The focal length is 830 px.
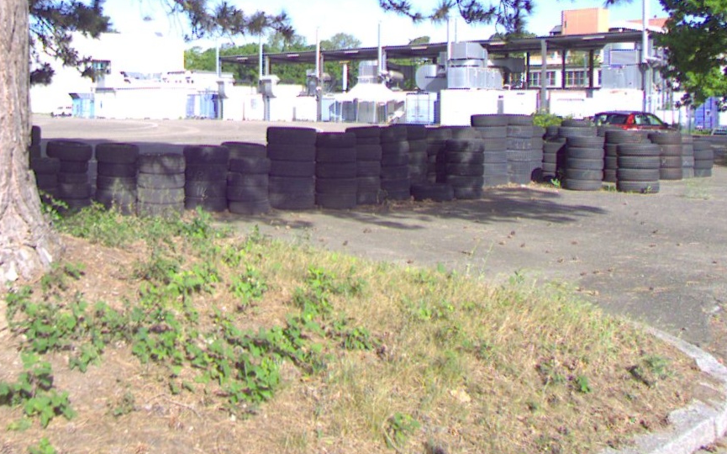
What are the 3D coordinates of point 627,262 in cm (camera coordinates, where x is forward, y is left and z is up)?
(859, -240, -28)

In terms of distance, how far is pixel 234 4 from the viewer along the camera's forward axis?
27.3 feet

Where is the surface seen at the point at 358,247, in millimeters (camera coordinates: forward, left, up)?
(8885, 72, -199)

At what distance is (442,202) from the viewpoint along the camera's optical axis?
13330mm

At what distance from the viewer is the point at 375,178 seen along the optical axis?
1310 cm

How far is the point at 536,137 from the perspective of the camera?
678 inches

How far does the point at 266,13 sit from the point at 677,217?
6.39 meters

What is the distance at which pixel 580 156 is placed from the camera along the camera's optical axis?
1582 cm

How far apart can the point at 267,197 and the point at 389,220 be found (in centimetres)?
215

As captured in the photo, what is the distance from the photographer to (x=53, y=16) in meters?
10.7

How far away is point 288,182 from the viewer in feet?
39.7

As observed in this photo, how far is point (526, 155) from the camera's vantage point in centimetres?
1662

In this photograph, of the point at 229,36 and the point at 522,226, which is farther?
the point at 522,226

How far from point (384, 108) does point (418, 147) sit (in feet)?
212

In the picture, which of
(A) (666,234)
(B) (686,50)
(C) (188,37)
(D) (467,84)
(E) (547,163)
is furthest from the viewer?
(D) (467,84)

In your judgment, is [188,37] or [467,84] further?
[467,84]

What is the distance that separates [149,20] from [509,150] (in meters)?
10.1

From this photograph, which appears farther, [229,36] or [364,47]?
[364,47]

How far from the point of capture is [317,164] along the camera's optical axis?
496 inches

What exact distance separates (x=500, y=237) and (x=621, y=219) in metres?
2.61

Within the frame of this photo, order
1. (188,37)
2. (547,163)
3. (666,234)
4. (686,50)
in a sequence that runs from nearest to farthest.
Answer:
(188,37) → (666,234) → (547,163) → (686,50)

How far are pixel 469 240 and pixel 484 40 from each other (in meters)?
63.8

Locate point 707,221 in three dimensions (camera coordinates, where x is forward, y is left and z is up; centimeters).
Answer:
(1177, -425, 13)
